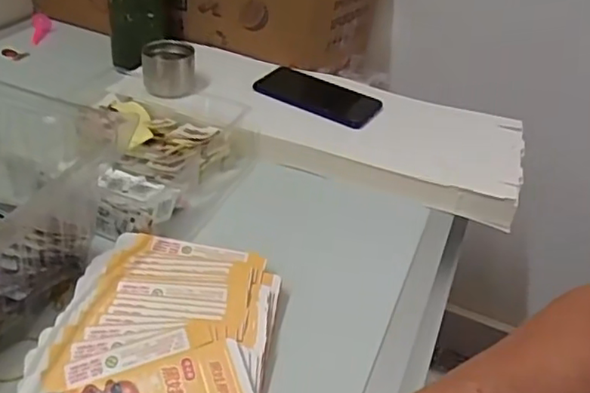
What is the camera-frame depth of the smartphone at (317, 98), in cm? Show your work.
Opposite edges: (262, 77), (374, 117)
True span across the view ~ 15.2 cm
Apparent span = sqrt((374 - 262)**2 + (117 - 77)**2) = 119 px
Focal length ~ 590 px
Distance = focal length * true span / apparent span = 590 * 15.2 / 119 = 75.4 cm
